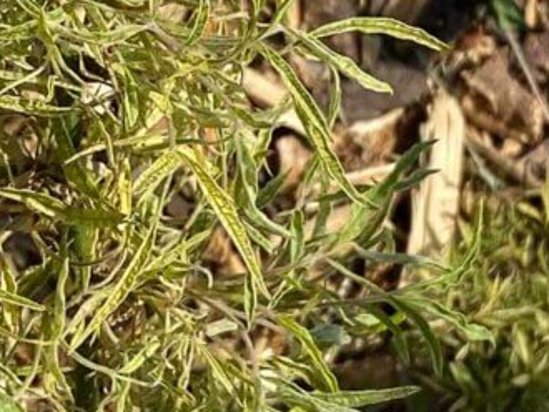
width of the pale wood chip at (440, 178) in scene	17 millimetres.
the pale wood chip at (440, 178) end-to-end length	70 millimetres.
